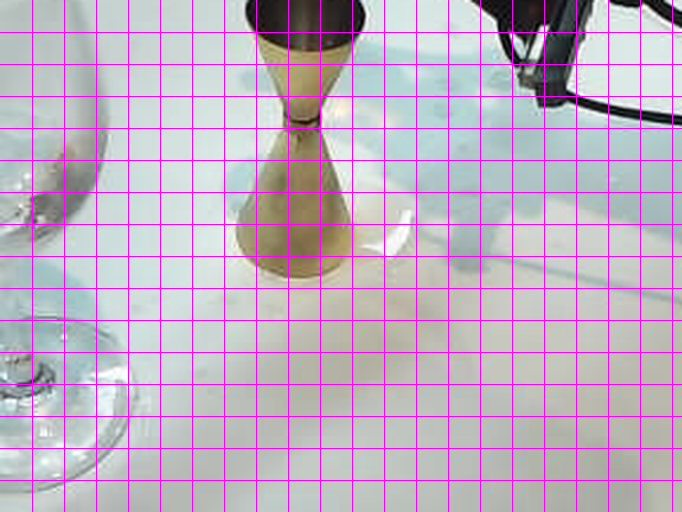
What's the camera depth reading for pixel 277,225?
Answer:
It's 452 millimetres away.
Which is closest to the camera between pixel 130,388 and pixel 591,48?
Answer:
It looks like pixel 130,388 is nearer.
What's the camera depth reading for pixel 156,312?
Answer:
447 millimetres.
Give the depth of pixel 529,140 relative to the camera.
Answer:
That's 527 millimetres.
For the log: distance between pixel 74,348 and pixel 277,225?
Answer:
They're about 91 millimetres apart.
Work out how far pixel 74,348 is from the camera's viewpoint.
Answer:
431 millimetres, roughly.
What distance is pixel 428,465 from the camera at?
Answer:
I'd estimate 413 millimetres.
